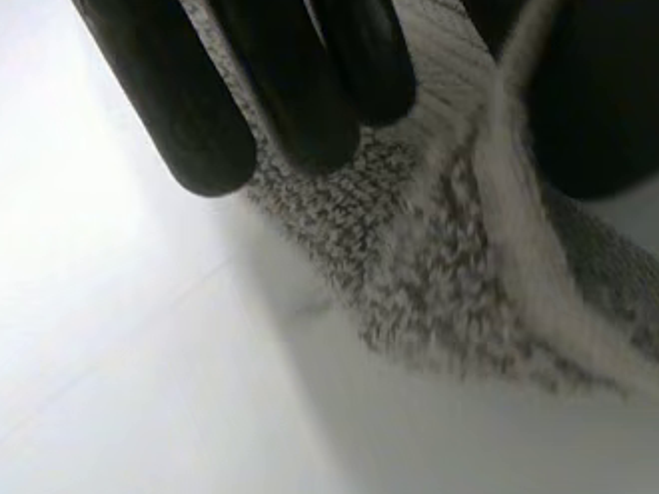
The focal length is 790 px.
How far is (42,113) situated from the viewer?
1.166 ft

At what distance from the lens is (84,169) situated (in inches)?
11.33

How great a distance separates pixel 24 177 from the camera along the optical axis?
321 mm

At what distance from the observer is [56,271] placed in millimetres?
247

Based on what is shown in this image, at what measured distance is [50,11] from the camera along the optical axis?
43.9cm

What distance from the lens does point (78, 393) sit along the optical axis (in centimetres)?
20.6
